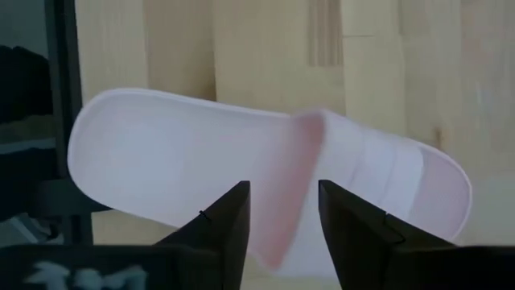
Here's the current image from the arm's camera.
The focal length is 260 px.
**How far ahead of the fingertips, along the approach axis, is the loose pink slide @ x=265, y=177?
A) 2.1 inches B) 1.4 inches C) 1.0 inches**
A

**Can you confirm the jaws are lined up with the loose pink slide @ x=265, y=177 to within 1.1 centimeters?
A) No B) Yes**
A

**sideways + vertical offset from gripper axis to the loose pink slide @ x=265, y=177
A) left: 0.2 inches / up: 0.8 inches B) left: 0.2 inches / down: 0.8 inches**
B

